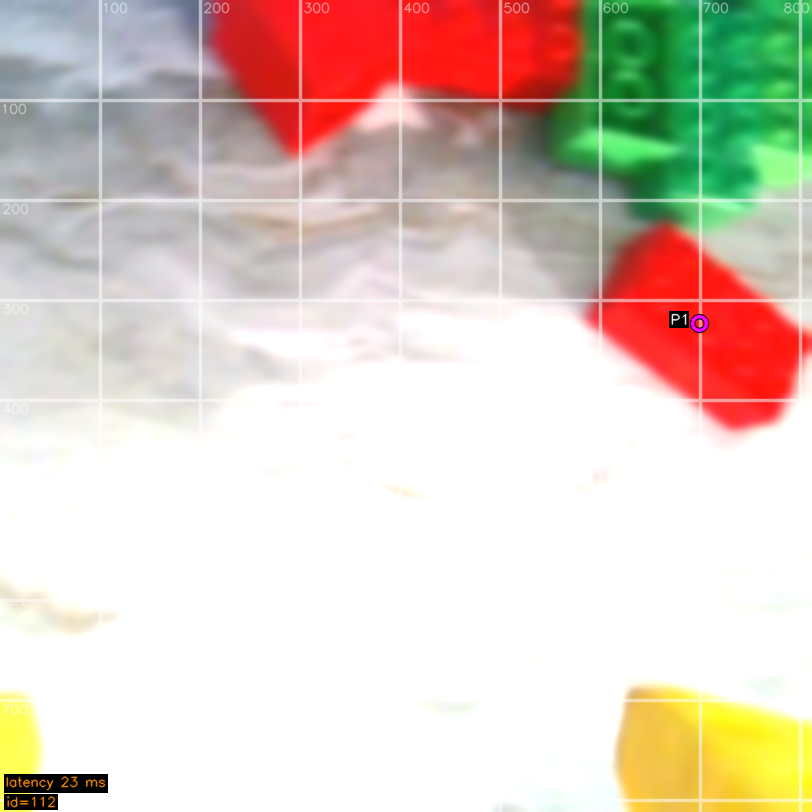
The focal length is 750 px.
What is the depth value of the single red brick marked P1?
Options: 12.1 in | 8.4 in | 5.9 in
8.4 in
